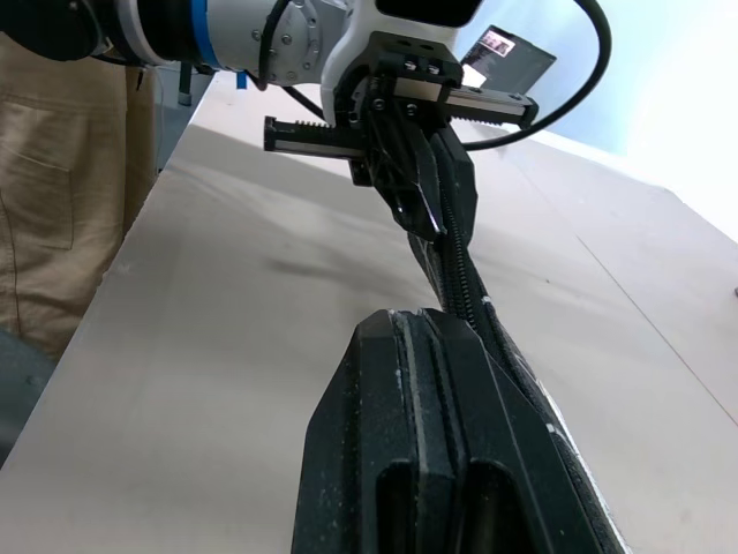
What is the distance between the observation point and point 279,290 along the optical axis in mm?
249

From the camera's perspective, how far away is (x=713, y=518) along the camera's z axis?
23.3cm

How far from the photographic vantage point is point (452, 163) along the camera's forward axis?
6.34 inches

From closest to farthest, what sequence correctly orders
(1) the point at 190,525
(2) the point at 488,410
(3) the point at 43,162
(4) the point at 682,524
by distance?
(2) the point at 488,410
(1) the point at 190,525
(4) the point at 682,524
(3) the point at 43,162

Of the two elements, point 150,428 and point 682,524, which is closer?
point 150,428

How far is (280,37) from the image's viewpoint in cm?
23.4

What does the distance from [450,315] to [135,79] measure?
678mm

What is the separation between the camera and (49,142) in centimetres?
55.5

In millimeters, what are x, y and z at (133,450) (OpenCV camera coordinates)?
(-82, 61, 158)

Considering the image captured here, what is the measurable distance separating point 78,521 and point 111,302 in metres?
0.098

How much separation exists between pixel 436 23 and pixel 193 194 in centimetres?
18.5

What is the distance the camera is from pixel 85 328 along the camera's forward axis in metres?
0.190

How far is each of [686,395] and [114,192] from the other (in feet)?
2.310

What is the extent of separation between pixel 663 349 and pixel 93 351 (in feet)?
1.275

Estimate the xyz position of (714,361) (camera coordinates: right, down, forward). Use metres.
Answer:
(0.285, 0.069, 0.366)

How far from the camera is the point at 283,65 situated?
24.7 cm

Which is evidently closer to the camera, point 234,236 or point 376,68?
point 376,68

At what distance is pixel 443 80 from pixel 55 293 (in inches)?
28.88

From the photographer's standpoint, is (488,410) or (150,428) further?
(150,428)

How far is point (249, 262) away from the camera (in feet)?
0.851

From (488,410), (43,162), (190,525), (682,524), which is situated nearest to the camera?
(488,410)

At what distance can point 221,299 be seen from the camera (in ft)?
0.753

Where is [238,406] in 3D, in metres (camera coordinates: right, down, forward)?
(-0.052, 0.053, 0.186)
